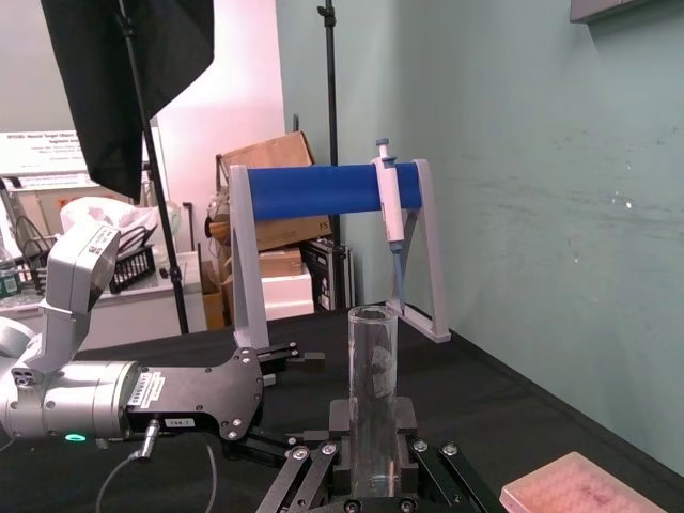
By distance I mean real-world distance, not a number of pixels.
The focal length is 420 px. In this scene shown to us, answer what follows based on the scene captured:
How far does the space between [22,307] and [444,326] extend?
1.047 metres

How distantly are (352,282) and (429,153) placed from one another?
2.595 feet

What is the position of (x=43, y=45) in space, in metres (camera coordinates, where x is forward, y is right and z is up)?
(2.256, -1.636, 1.178)

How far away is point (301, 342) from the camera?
26.64 inches

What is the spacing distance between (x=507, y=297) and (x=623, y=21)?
0.564 meters

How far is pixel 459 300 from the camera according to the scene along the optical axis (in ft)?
3.796

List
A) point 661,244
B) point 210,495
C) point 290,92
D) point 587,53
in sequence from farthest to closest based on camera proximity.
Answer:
point 290,92 → point 587,53 → point 661,244 → point 210,495

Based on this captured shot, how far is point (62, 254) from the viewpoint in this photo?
22.5 centimetres

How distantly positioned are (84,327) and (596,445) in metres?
0.474

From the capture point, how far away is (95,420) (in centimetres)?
29.6

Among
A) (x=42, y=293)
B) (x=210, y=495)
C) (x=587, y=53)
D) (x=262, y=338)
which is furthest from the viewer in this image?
(x=42, y=293)

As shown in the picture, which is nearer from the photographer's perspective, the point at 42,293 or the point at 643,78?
the point at 643,78

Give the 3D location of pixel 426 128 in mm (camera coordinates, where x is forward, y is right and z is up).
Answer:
(1182, 227, 379)

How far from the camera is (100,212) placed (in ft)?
4.329

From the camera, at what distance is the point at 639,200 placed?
0.659m

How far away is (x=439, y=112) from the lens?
111.2 centimetres

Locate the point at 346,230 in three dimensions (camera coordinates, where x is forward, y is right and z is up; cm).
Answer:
(188.1, 0.3, 14.7)

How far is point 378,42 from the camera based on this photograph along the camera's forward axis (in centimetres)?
136.5

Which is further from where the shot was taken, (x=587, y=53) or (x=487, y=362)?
(x=587, y=53)

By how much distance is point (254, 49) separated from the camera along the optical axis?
8.245 ft

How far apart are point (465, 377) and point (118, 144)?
96.5 centimetres

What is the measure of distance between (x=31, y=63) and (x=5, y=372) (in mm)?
2698
